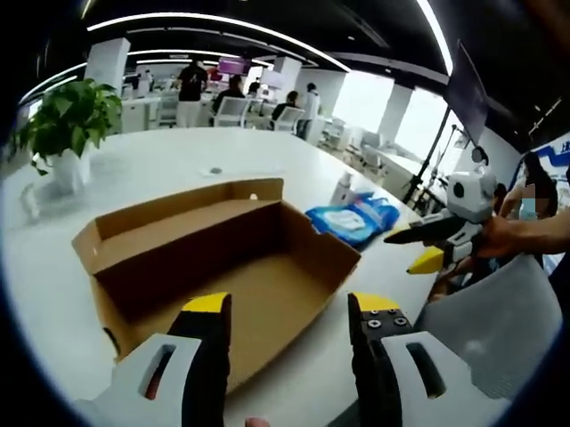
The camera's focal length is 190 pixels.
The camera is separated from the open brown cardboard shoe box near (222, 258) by 25.7 cm.
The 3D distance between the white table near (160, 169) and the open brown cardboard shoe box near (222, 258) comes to 38.9 cm.
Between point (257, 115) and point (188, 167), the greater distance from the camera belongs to point (257, 115).
